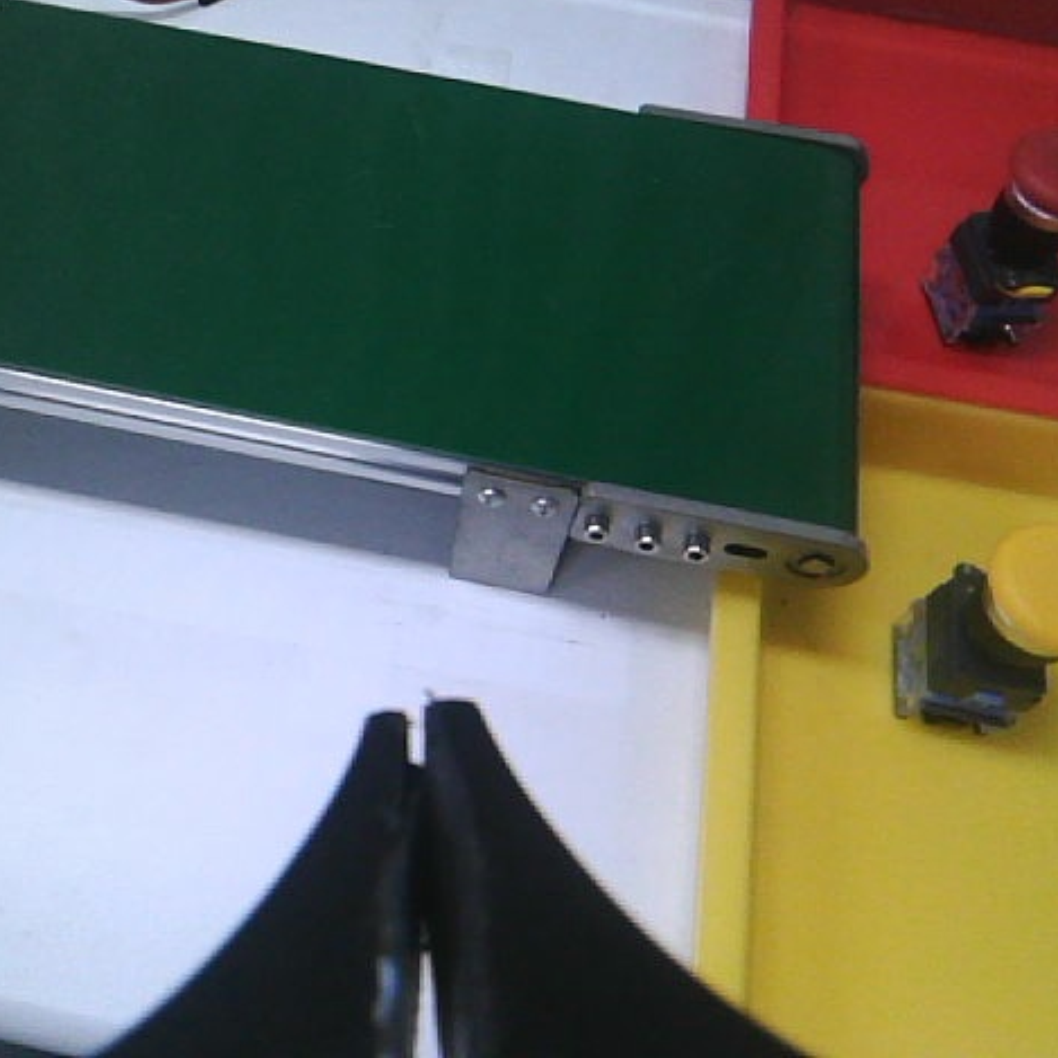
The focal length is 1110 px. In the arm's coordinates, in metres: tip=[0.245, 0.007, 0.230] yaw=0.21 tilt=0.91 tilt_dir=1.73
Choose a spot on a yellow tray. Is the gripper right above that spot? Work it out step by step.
Yellow tray: at (928, 898)
Spot straight below the gripper: (397, 1033)
Error right in the picture: about 0.154 m
Error up in the picture: about 0.034 m
Picture right, in the arm's axes = (cos(yaw), sin(yaw)) = (cos(0.21), sin(0.21)) = (0.978, 0.208)
Picture up, in the arm's axes = (-sin(yaw), cos(yaw)) = (-0.208, 0.978)
Move = error right * picture right + error up * picture up = 0.154 * (0.978, 0.208) + 0.034 * (-0.208, 0.978) = (0.144, 0.065) m
New position = tip + move = (0.245, 0.007) + (0.144, 0.065) = (0.389, 0.072) m
Distance to move = sqrt(0.144^2 + 0.065^2) = 0.158 m
Lined up (within 0.02 m)? 0.158 >= 0.02, so no
